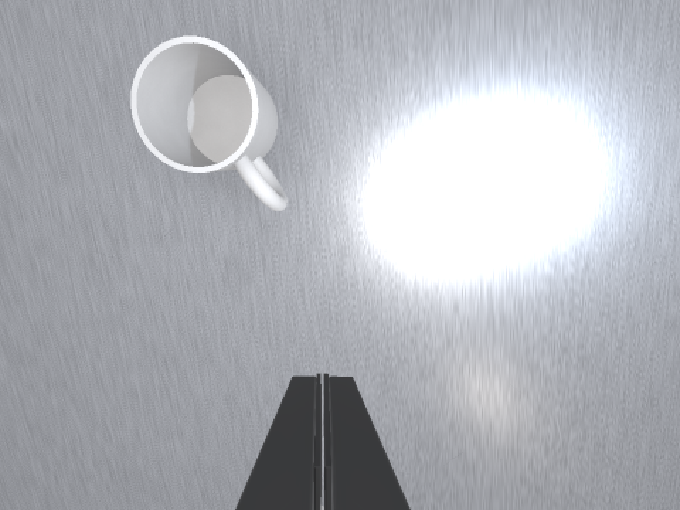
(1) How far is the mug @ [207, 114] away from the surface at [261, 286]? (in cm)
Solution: 13.1
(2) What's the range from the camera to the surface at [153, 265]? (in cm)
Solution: 29.3
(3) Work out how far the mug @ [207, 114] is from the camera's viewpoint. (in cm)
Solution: 26.5
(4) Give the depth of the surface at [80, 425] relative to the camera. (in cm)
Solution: 32.4
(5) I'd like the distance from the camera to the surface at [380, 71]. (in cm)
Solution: 26.7
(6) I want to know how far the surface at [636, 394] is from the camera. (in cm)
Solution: 33.0
